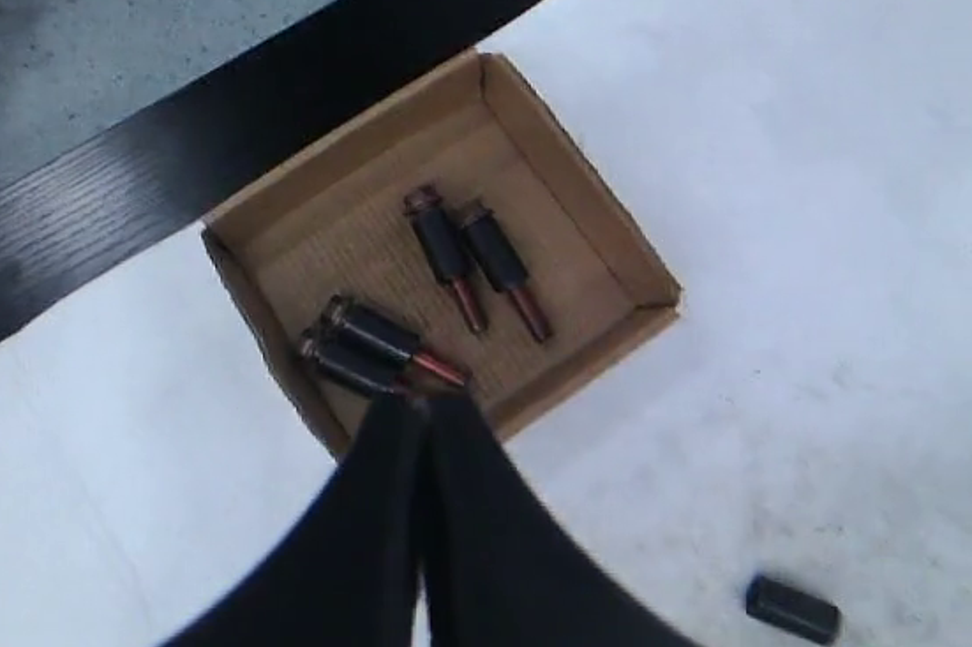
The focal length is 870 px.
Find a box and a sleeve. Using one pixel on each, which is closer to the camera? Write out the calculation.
Box: at (584, 212), depth: about 40.8 cm
Sleeve: at (792, 609), depth: about 36.6 cm
Comparison: 36.6 < 40.8
Answer: sleeve
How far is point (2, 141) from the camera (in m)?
1.174
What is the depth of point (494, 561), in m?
0.074
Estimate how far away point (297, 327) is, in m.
0.411
